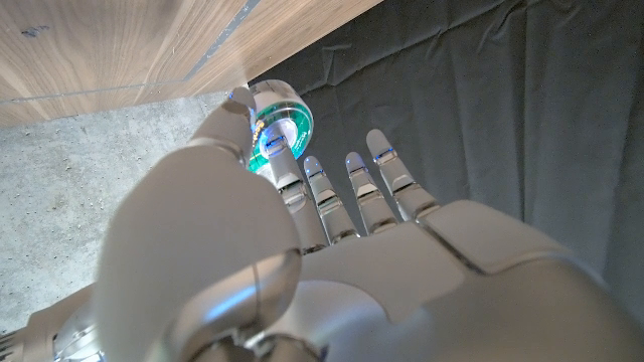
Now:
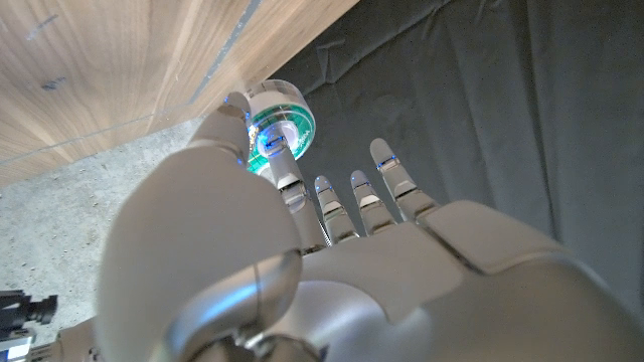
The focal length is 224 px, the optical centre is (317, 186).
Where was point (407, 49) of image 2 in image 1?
[409, 65]
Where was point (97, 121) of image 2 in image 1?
[80, 80]
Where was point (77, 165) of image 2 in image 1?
[54, 124]
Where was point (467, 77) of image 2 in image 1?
[463, 102]
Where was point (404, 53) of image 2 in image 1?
[406, 68]
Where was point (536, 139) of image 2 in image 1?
[519, 172]
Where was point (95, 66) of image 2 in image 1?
[83, 21]
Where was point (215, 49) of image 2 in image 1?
[218, 29]
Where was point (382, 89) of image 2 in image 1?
[381, 100]
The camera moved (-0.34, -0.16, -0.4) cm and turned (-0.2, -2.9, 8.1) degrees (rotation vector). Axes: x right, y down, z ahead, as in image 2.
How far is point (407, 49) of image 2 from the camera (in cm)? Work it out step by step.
Match in image 1: (409, 65)
Lens distortion: small, but non-square pixels can throw off triangulation
Estimated depth ≈ 45.7 cm
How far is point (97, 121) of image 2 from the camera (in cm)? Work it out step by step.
Match in image 1: (80, 80)
Lens distortion: small, but non-square pixels can throw off triangulation
Estimated depth ≈ 38.9 cm
